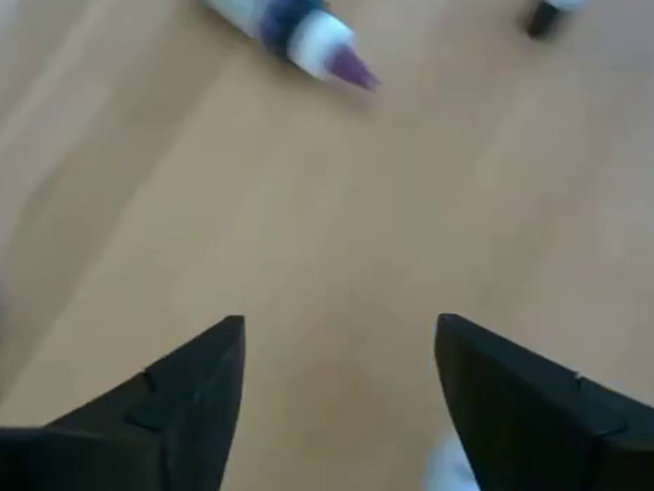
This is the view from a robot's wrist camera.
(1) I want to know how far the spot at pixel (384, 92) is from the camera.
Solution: About 24.3 cm
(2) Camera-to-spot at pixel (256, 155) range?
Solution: About 23.9 cm
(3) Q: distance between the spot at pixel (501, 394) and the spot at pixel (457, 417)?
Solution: About 1.9 cm
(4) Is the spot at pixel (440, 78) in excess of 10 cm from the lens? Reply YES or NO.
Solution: YES
